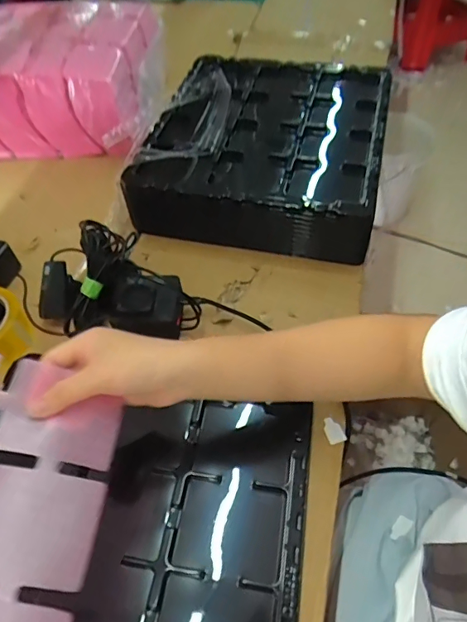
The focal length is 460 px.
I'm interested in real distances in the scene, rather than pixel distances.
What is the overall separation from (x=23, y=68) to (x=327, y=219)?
0.603 metres

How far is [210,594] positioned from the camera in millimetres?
390

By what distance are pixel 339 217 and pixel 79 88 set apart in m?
0.521

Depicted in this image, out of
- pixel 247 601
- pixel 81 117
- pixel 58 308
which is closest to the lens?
pixel 247 601

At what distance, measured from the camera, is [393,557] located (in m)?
0.487

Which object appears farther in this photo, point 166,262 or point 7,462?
point 166,262

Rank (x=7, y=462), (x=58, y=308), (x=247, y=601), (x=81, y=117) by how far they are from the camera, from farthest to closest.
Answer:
1. (x=81, y=117)
2. (x=58, y=308)
3. (x=247, y=601)
4. (x=7, y=462)

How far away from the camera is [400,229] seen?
70.58 inches

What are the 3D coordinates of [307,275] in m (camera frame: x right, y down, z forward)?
(0.099, -0.047, 0.615)

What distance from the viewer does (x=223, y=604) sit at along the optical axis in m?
0.386

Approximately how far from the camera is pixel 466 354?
1.104ft

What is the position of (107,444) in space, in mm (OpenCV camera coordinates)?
(-102, 108, 373)

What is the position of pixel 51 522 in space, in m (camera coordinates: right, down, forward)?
(-0.129, 0.150, 0.327)

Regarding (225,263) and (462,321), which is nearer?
(462,321)

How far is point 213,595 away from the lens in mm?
389

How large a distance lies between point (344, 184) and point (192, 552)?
1.698 ft

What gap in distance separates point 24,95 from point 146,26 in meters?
0.330

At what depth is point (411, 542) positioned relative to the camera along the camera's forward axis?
48.5 centimetres

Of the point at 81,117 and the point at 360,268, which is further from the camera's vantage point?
the point at 81,117

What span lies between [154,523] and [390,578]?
25.5 centimetres

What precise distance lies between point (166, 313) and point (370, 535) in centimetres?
33.6

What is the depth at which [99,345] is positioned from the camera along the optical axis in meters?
0.380

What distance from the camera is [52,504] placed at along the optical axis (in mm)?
333
